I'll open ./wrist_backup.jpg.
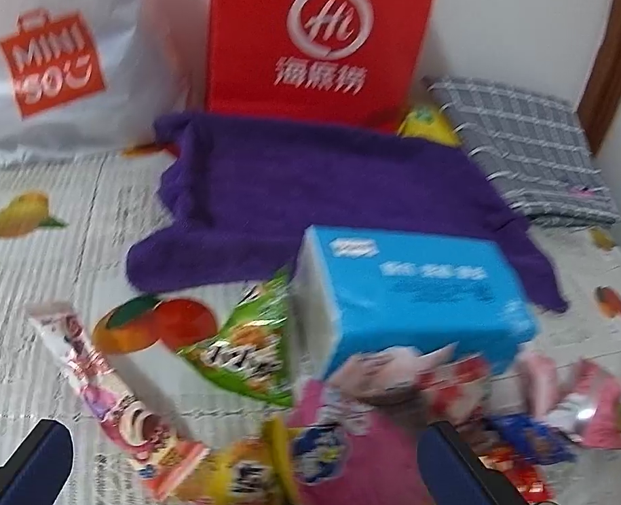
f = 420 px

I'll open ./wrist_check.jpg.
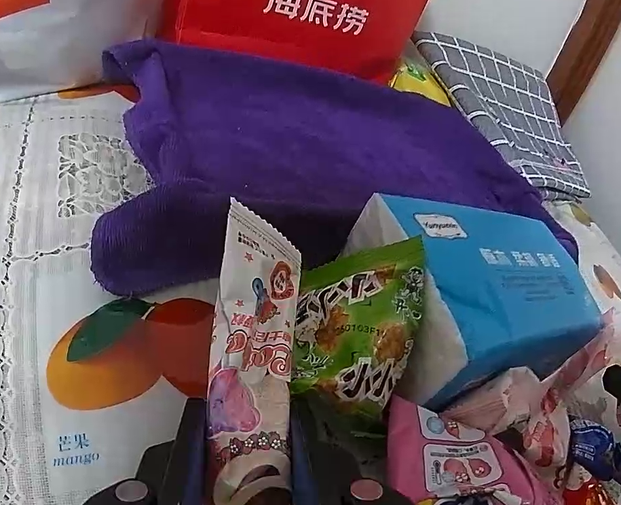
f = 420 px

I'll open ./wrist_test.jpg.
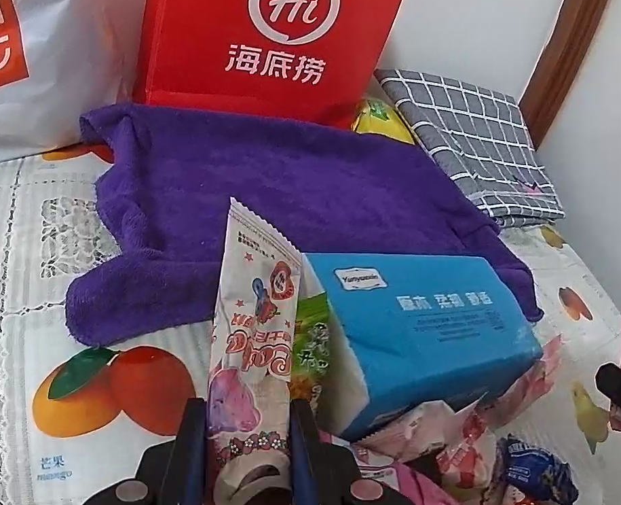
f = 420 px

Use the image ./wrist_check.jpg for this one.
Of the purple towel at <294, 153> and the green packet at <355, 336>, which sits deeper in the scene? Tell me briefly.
It would be the purple towel.
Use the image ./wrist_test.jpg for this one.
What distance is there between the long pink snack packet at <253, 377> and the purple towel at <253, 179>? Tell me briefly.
About 26.5cm, straight-line.
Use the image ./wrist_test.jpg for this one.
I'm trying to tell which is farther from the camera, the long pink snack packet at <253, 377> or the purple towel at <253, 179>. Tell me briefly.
It's the purple towel.
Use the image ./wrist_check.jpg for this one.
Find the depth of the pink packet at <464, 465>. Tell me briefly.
Its depth is about 12.2cm.
